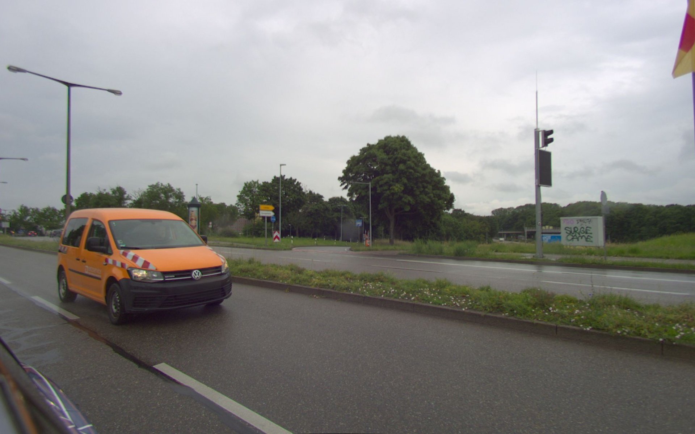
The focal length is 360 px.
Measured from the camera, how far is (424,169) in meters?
38.1

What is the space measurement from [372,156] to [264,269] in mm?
29973

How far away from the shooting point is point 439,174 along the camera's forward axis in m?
39.9

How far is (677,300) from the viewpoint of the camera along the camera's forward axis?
4898 millimetres

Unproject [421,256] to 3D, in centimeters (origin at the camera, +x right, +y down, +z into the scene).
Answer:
(489, 246, 2229)

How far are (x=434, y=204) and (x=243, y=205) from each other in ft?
147

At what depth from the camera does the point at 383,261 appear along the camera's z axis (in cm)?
1684

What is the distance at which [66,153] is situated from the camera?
21.9m

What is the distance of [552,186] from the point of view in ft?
57.9

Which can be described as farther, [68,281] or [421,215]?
[421,215]

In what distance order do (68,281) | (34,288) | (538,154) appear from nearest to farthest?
(68,281) < (34,288) < (538,154)

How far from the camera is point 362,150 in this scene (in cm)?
3956

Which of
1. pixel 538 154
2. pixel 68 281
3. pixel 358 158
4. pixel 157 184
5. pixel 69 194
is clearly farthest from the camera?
pixel 157 184

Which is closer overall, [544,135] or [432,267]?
[432,267]

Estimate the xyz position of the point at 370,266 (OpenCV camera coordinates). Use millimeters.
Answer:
(1102, 1897, 13917)

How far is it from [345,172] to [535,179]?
26453mm

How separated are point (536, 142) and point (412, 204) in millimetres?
19491

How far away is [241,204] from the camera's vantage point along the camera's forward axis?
71.1 m

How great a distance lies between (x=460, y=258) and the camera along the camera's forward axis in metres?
19.8

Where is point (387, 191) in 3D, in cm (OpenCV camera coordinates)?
(500, -259, 4000)

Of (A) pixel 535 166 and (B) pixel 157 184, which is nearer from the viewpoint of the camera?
(A) pixel 535 166

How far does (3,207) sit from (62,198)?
3413 cm

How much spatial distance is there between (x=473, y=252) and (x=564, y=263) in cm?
482
